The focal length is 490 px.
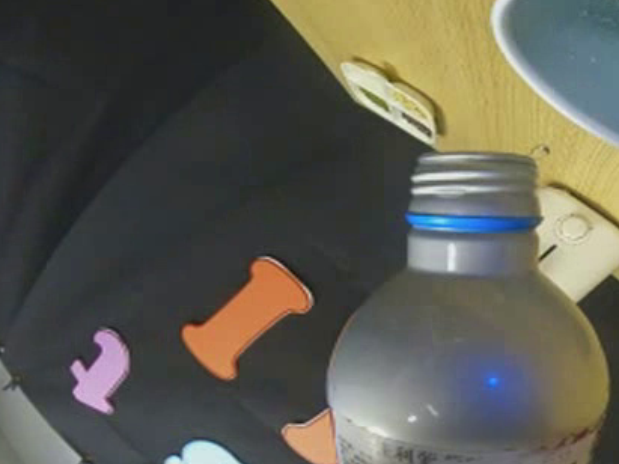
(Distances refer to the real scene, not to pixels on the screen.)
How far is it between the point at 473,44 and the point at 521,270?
351 millimetres

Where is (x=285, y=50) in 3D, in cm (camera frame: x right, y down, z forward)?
(-6.4, -38.8, 87.2)

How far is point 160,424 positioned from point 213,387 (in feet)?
0.622

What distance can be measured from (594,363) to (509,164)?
0.171 ft

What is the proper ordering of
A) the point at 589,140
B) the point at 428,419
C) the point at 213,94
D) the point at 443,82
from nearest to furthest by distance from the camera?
the point at 428,419 → the point at 589,140 → the point at 443,82 → the point at 213,94

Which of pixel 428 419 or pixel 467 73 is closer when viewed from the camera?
pixel 428 419

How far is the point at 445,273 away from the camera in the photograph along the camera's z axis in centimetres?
9.9

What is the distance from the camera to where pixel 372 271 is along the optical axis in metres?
0.850

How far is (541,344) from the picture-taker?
8.6 centimetres

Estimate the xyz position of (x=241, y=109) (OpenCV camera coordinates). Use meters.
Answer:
(-0.134, -0.260, 0.891)

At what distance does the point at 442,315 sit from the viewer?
0.305ft

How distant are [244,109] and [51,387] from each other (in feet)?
2.952

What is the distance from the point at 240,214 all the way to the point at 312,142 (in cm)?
19.9

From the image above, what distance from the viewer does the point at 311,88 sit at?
2.835 ft

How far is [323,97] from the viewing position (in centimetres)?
86.1

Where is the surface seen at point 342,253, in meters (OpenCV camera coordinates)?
(0.057, 0.043, 0.864)

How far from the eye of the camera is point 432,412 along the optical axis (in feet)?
0.275

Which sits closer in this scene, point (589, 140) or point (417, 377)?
point (417, 377)

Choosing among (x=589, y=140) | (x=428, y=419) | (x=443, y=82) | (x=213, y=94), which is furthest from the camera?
(x=213, y=94)

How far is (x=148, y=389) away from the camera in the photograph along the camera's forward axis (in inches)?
38.98

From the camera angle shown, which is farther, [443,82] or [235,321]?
[235,321]

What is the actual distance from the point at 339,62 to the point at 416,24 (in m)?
0.296

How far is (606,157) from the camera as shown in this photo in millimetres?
345
